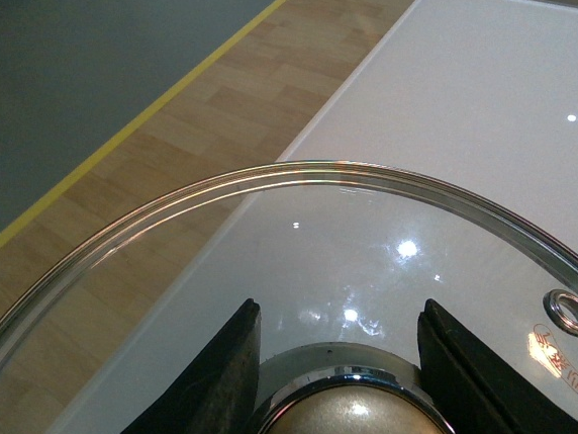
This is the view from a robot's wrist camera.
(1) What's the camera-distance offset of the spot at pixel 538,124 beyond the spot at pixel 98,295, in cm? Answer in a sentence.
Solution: How much farther the spot at pixel 538,124 is than the spot at pixel 98,295 from the camera: 22.1 cm.
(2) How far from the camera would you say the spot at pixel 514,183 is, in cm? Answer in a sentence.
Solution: The spot at pixel 514,183 is at a depth of 33.8 cm.
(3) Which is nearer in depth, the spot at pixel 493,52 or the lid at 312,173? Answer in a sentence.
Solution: Between the spot at pixel 493,52 and the lid at 312,173, the one more in the foreground is the lid at 312,173.
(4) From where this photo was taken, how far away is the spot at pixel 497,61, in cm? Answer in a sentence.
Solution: The camera sees the spot at pixel 497,61 at a depth of 44.4 cm.
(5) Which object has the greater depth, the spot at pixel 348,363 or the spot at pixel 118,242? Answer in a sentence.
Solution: Looking at the spot at pixel 348,363 and the spot at pixel 118,242, the one further back is the spot at pixel 118,242.
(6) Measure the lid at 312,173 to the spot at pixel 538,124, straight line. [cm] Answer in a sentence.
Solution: In the real scene, the lid at 312,173 and the spot at pixel 538,124 are separated by 31.2 cm, point to point.
